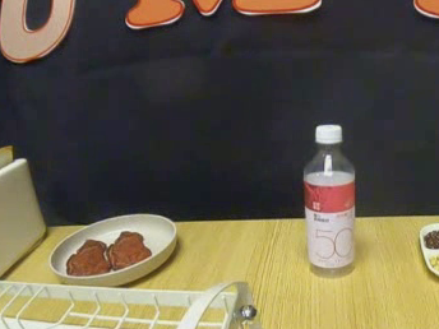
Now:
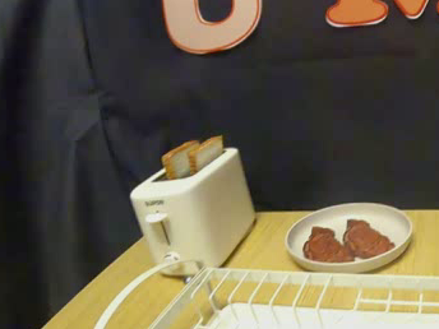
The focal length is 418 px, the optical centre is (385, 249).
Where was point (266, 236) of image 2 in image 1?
[48, 249]
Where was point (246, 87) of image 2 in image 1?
[59, 94]
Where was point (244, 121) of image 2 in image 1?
[56, 130]
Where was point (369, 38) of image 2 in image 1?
[175, 39]
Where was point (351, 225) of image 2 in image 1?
[122, 237]
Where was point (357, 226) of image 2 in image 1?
[127, 238]
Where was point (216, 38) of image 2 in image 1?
[33, 46]
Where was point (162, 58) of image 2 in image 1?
out of view
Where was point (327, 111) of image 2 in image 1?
[120, 117]
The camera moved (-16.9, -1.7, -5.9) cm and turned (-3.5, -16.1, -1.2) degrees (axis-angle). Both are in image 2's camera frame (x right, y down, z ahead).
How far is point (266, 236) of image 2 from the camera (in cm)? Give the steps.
In image 1: (48, 249)
Lens distortion: too large to triangulate
Depth: about 68.3 cm
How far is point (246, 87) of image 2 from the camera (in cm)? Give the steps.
In image 1: (59, 94)
Lens distortion: too large to triangulate
Depth: about 72.9 cm
